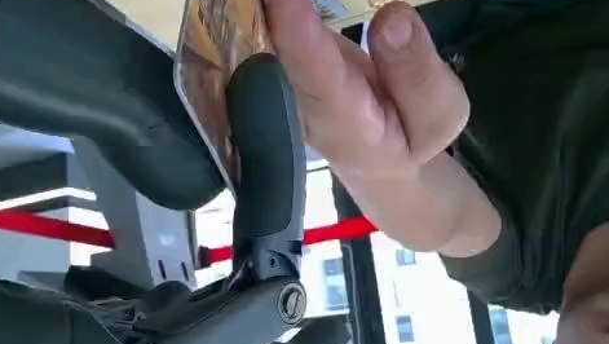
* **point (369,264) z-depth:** 3.39 m
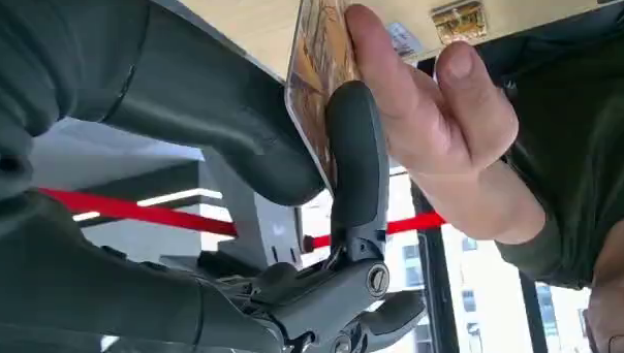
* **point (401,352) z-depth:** 3.30 m
